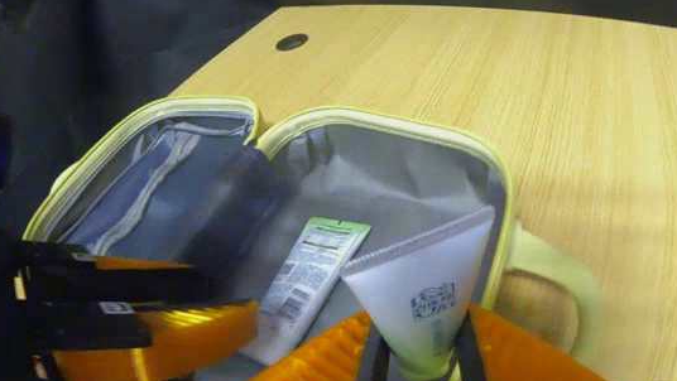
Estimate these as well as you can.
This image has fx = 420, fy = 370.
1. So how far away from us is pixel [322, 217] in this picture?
around 337 millimeters
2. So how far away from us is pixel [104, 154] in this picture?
around 393 millimeters
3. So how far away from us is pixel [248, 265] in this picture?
around 321 millimeters
